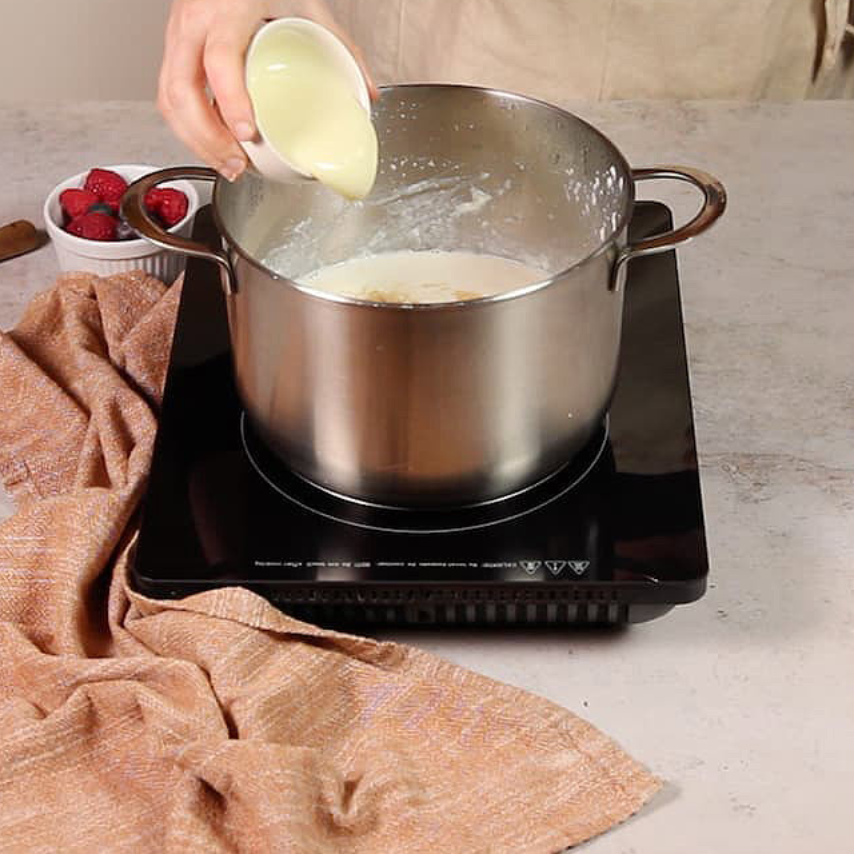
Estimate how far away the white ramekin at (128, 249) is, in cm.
122.4
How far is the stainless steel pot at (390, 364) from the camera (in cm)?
92.0
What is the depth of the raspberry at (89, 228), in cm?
121.9
